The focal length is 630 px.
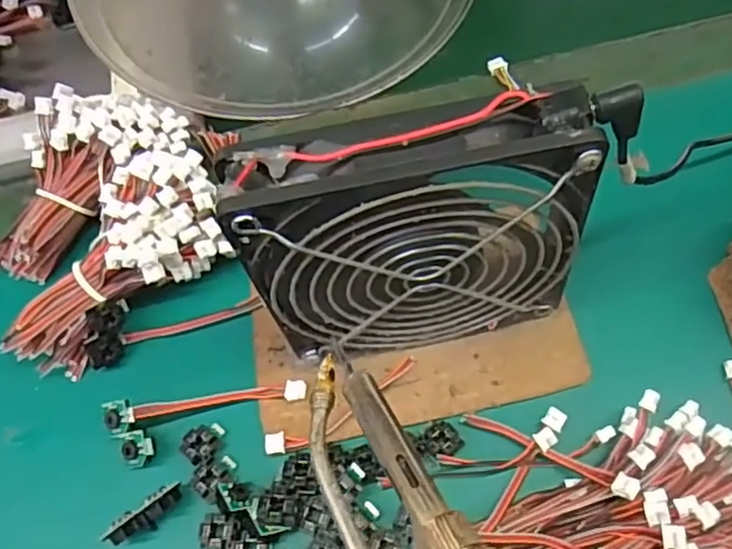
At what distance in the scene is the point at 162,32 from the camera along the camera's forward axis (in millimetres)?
308

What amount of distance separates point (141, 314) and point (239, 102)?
0.126m

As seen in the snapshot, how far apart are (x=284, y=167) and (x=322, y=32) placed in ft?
0.577

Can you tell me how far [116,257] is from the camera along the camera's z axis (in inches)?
10.99

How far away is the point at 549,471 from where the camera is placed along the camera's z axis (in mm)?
254

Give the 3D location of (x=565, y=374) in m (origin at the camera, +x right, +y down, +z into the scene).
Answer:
(0.088, 0.044, 0.272)

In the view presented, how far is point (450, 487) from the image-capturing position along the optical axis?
0.897 ft

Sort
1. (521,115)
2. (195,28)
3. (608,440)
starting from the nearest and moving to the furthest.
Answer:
(521,115)
(608,440)
(195,28)

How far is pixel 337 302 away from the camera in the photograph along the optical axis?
0.776 ft

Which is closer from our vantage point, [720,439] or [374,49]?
[720,439]

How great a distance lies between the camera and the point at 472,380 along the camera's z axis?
0.276 meters

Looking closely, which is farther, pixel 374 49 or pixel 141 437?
pixel 374 49

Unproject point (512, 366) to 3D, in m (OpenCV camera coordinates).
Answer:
(0.065, 0.041, 0.278)

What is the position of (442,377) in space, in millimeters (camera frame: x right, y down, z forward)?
(34, 46, 278)

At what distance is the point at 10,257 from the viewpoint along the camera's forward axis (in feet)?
1.064

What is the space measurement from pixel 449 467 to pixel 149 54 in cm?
23.4

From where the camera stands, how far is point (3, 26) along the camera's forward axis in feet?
1.420

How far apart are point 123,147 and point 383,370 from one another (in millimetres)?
168

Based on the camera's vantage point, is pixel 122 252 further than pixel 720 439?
Yes

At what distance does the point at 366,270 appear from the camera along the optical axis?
22.0cm

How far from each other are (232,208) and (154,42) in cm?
16.0

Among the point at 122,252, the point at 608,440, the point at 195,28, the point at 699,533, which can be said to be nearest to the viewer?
the point at 699,533

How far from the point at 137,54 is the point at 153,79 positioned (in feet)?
0.055
